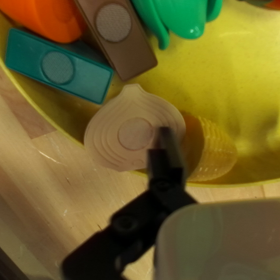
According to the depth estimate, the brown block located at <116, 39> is 4.8 in from the camera.
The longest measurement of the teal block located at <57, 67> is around 2.0 in.
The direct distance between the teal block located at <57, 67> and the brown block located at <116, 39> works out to 1.2 in.
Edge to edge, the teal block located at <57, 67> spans 0.8 in.
